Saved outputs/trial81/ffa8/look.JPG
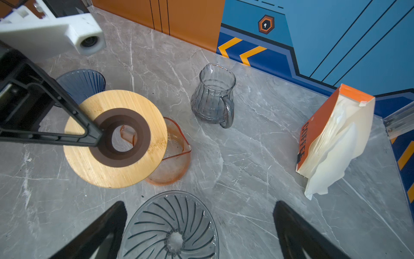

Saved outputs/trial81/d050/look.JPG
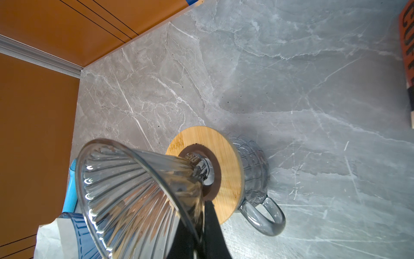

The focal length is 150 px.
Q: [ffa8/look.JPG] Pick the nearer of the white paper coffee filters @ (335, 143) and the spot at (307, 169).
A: the white paper coffee filters @ (335, 143)
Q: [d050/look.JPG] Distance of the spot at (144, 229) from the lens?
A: 5.0 inches
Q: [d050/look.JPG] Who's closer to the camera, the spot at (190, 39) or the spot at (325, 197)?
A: the spot at (325, 197)
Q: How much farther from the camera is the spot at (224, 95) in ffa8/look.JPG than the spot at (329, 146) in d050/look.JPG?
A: 4.2 inches
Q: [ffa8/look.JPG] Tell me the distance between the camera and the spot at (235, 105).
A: 15.6 inches
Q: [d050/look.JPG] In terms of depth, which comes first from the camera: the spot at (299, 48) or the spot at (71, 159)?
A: the spot at (299, 48)
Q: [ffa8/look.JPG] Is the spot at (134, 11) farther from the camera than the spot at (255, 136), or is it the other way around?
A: the spot at (134, 11)
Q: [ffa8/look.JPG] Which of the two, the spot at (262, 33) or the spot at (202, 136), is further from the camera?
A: the spot at (262, 33)
